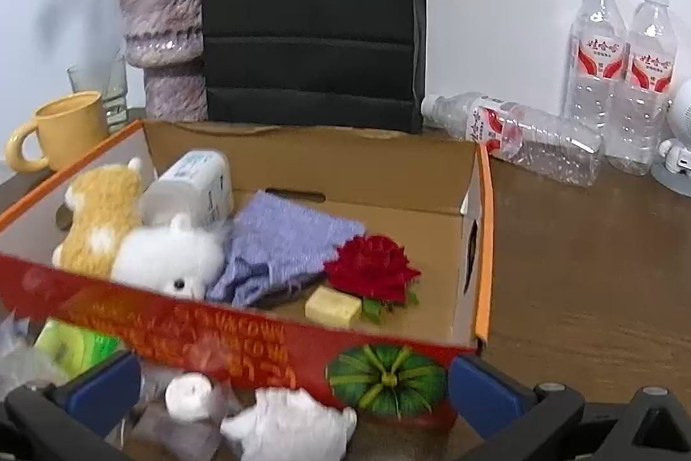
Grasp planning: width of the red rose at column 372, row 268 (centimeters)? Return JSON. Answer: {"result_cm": 5.4}
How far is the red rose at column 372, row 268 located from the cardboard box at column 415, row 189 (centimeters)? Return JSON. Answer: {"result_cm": 13.1}
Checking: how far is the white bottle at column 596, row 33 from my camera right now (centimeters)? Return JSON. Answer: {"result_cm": 41.0}
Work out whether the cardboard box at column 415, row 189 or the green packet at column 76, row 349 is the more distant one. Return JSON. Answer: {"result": "cardboard box"}
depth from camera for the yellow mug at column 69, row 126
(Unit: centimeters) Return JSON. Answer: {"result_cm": 51.9}
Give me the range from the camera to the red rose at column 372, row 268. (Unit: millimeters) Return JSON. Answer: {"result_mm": 300}
